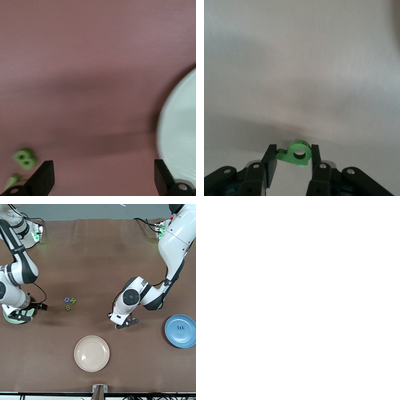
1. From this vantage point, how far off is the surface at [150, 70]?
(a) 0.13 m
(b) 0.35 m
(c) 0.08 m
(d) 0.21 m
d
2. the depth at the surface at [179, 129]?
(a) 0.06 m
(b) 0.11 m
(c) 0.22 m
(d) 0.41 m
c
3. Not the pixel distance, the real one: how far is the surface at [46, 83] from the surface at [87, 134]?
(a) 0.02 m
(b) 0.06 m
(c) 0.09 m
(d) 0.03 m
c
